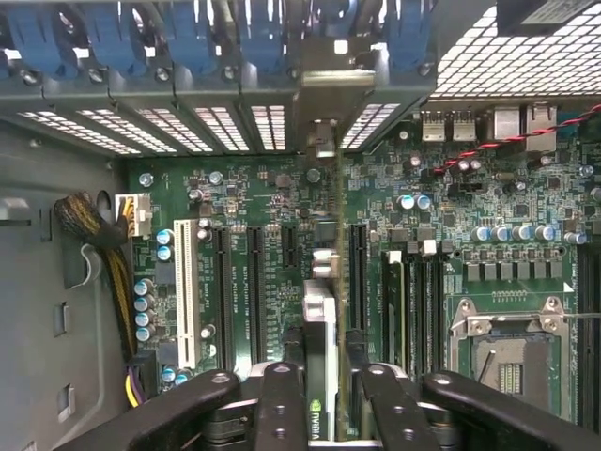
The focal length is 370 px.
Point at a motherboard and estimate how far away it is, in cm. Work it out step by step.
Location: (462, 267)
Endpoints: (133, 248), (580, 272)
Size in the image = √((580 − 133)² + (272 − 248)²) = 448 px
True size ≈ 27.7 cm
Distance = focal length × true size / size in the image = 370 × 27.7 / 448 = 22.9 cm
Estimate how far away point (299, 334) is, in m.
0.14
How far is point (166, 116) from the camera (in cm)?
13.7
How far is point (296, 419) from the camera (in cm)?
8.0
